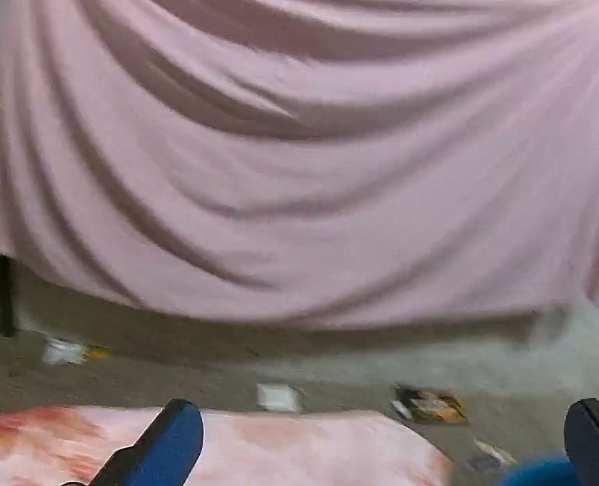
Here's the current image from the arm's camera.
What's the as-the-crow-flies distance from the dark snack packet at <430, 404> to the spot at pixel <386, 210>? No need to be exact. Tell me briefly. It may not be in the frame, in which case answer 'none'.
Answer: About 62 cm apart.
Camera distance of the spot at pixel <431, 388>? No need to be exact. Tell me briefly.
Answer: Depth: 125 cm.
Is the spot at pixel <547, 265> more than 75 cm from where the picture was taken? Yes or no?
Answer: Yes
